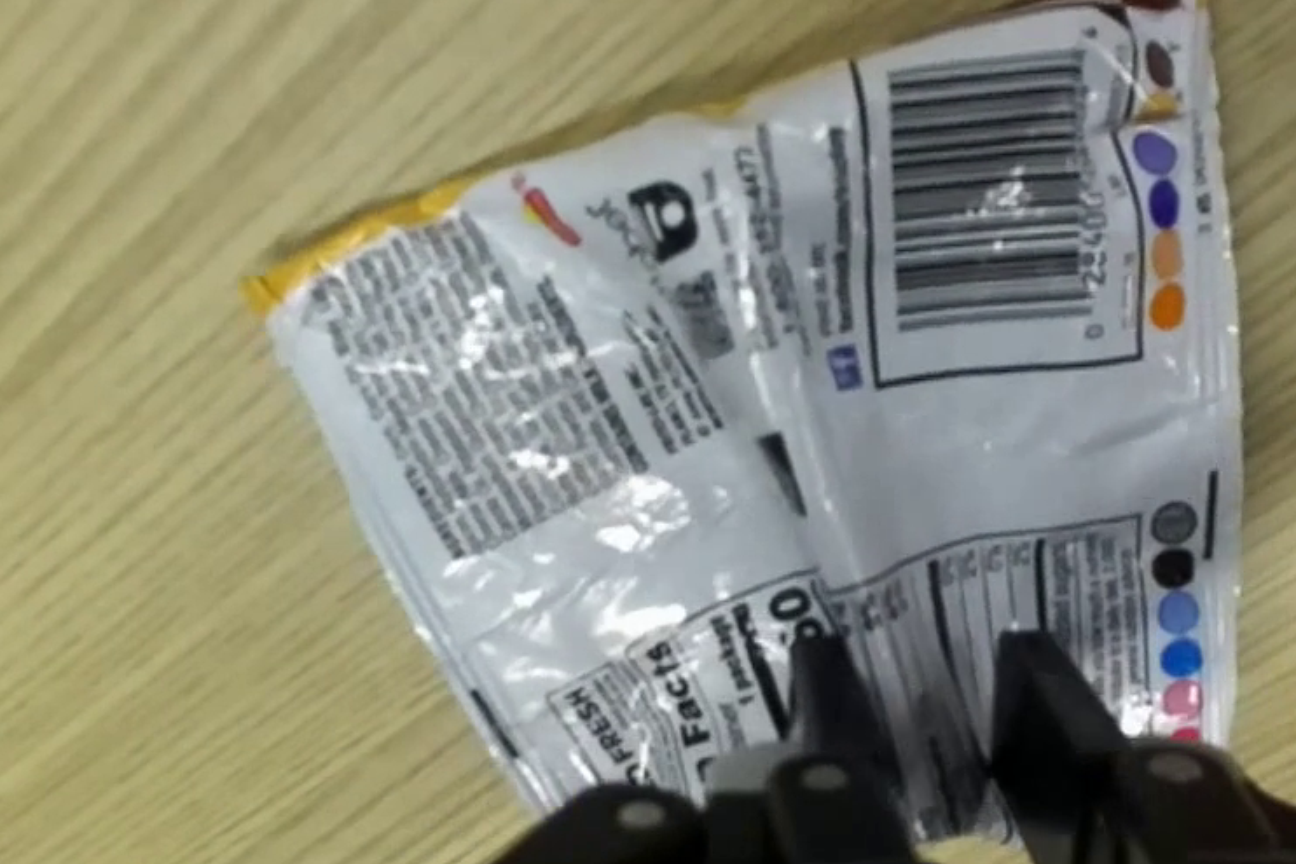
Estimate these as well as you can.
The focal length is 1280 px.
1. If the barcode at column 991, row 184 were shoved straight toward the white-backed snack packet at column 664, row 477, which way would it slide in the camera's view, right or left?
left
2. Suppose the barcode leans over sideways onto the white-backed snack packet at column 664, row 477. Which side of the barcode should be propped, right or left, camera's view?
left
